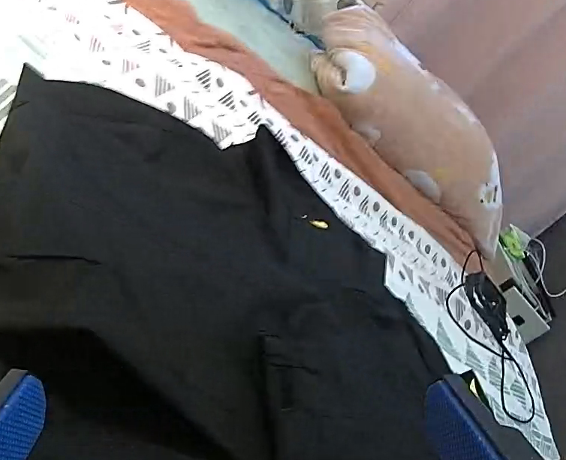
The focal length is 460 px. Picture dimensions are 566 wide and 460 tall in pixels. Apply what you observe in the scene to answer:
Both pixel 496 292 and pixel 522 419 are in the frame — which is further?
pixel 496 292

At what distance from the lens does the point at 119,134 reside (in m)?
0.363

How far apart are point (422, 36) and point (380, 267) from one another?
107.4 cm

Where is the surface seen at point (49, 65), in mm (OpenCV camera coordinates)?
(-210, -154, 370)

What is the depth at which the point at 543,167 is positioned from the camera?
1.672 meters

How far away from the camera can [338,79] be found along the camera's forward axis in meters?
0.896

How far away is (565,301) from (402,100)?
1.307 m

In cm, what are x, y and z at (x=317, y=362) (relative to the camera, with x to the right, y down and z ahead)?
(2.8, 10.0, 34.4)

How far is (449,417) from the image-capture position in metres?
0.103

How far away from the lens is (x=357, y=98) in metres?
0.879

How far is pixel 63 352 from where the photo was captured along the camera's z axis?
0.203 m

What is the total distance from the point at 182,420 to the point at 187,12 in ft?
2.193

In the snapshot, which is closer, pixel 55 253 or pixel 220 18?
pixel 55 253

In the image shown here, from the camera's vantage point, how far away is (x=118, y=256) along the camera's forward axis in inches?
10.44

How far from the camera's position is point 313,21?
134.0 cm

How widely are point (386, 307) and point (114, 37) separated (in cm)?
43.5

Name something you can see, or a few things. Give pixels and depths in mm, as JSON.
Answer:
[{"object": "large black jacket", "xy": [174, 306], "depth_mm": 274}, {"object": "bedside box", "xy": [527, 314], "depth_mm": 1557}, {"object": "orange pillow", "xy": [422, 141], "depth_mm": 939}]

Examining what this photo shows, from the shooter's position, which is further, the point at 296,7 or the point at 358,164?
the point at 296,7
